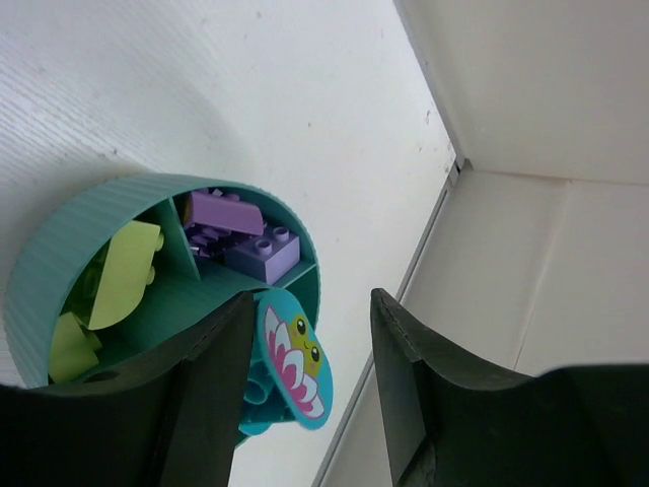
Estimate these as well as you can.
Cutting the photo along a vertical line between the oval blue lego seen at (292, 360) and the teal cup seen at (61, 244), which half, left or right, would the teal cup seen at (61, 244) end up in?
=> Left.
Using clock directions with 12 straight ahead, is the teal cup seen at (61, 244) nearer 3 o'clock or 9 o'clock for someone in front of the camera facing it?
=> 3 o'clock.
